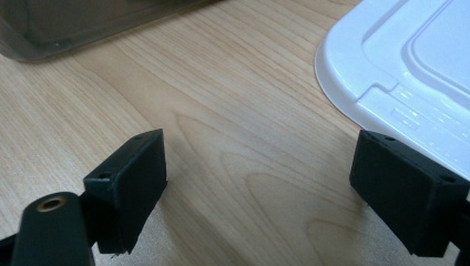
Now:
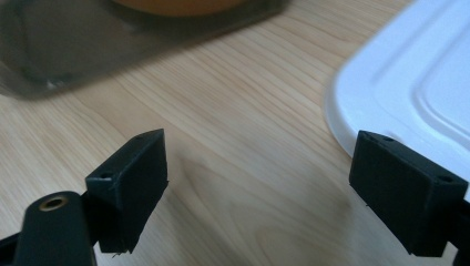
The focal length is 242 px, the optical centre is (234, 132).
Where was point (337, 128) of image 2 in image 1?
[326, 82]
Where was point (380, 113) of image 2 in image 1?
[368, 66]
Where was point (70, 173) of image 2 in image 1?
[72, 127]
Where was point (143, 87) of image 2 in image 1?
[140, 50]
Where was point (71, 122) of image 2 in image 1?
[72, 83]
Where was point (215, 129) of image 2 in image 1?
[208, 86]
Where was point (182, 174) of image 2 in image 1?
[176, 127]
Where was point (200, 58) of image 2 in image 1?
[194, 23]
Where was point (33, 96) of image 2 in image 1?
[36, 60]
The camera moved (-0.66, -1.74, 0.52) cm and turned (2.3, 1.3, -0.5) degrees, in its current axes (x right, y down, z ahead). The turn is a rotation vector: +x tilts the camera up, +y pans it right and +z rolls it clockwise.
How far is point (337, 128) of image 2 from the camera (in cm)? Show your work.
Match in image 1: (326, 82)
Lens distortion: small
Without the rotation = (326, 82) rotated by (-2.3, -1.3, 0.5) degrees = (320, 93)
Parallax in y = 93 - 128 = -35 px
Pixels from centre = 93 - 132 = -39 px
Depth = (focal length * move down - pixels from centre * move ahead) / parallax = (242 * (-1.74) - (-39) * 0.52) / (-35) = (-421.08 - (-20.28)) / (-35) = -400.8 / (-35) = 11.5 cm
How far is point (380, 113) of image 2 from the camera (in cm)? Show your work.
Match in image 1: (368, 66)
Lens distortion: small
Without the rotation = (368, 66) rotated by (-2.3, -1.3, 0.5) degrees = (360, 78)
Parallax in y = 78 - 113 = -35 px
Pixels from centre = 78 - 132 = -54 px
Depth = (focal length * move down - pixels from centre * move ahead) / parallax = (242 * (-1.74) - (-54) * 0.52) / (-35) = (-421.08 - (-28.08)) / (-35) = -393 / (-35) = 11.2 cm
